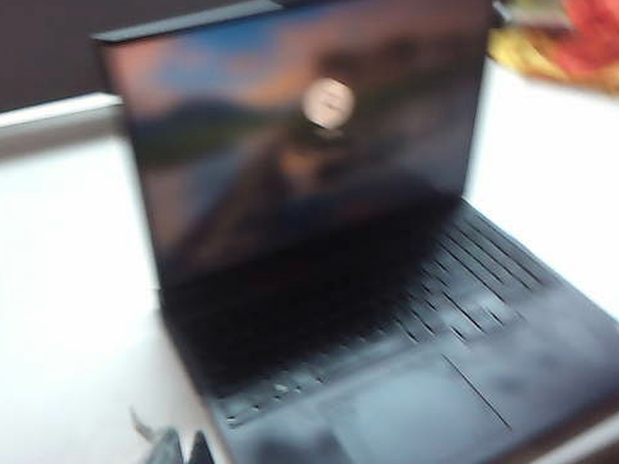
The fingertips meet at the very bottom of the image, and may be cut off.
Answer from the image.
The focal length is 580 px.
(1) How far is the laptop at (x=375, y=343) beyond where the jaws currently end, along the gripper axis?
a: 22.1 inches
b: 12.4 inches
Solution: b
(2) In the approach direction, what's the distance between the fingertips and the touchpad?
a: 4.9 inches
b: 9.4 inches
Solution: b
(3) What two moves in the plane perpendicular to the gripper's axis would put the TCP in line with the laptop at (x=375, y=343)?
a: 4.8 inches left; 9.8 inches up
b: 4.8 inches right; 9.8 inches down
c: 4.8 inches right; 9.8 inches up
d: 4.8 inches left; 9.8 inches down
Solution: b
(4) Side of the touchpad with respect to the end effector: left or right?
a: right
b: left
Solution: a
